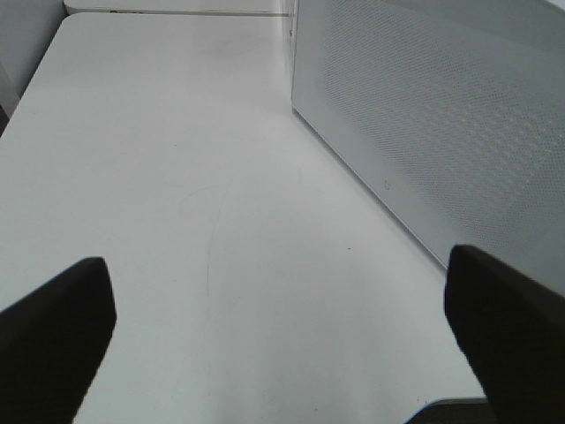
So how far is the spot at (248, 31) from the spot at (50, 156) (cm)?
34.0 cm
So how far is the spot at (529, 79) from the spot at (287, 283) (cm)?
24.2 cm
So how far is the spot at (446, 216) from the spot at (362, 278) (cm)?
9.1 cm
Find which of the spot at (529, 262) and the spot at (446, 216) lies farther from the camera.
The spot at (446, 216)
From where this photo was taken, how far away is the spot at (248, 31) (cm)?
66.2 cm
